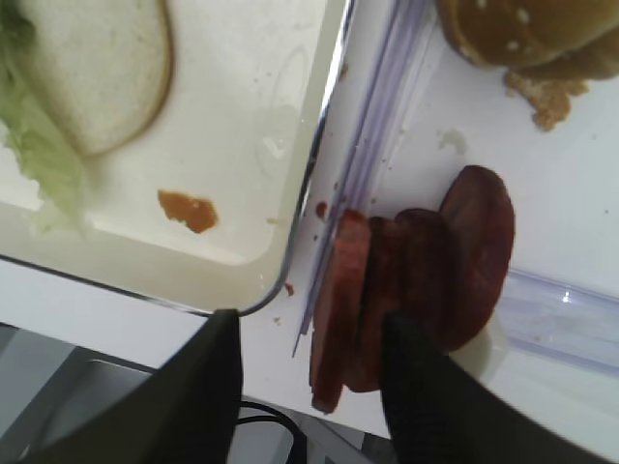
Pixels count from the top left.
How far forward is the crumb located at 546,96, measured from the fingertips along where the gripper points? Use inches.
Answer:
2.6
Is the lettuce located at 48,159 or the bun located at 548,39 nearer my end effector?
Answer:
bun
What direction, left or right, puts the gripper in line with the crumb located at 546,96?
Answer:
right
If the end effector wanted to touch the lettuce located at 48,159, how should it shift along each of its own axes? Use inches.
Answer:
left by 3.5, up by 1.3, forward by 2.3
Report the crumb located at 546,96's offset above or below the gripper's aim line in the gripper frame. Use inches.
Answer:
up by 2.1
